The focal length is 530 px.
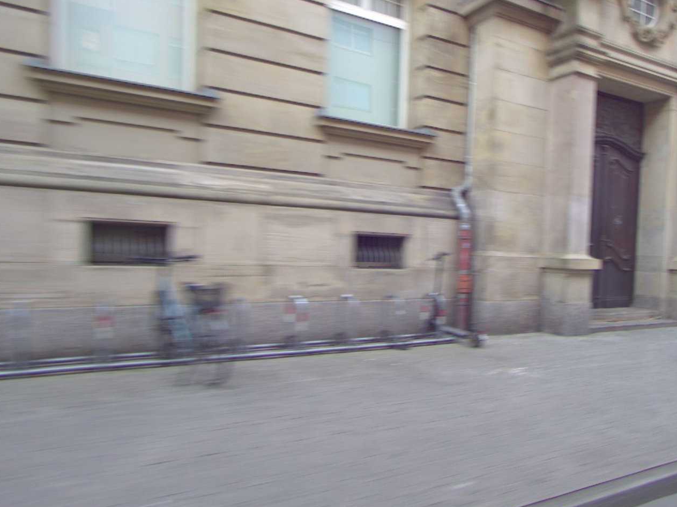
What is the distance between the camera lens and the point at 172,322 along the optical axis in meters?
5.66

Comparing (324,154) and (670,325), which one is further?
(670,325)

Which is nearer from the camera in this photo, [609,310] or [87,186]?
[87,186]

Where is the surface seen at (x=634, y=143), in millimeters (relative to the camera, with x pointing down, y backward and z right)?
(-2175, -10340, 6053)

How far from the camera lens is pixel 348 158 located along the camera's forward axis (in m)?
7.87

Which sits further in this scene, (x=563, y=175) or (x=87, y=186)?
(x=563, y=175)

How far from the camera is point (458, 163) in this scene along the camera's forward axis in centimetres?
869

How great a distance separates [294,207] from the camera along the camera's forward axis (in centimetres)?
715

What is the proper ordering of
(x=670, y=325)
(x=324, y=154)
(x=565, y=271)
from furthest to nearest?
1. (x=670, y=325)
2. (x=565, y=271)
3. (x=324, y=154)

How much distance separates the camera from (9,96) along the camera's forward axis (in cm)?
607

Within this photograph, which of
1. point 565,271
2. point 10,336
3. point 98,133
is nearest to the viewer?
point 10,336

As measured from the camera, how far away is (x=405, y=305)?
7979mm

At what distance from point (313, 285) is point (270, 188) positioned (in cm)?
138

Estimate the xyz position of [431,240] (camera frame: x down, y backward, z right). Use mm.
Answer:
(-205, -8185, 1471)

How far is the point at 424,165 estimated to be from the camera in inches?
331

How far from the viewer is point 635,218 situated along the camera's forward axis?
10.4m

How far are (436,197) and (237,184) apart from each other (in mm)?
3197

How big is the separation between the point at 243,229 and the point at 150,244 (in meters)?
1.11

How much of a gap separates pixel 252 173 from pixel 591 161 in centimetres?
655

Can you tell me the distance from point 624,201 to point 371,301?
6.13 meters

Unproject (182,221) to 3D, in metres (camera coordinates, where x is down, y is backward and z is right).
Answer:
(-0.36, -6.54, -1.86)

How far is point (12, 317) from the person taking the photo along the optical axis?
5.27 m

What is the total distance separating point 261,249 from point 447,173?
3450 mm
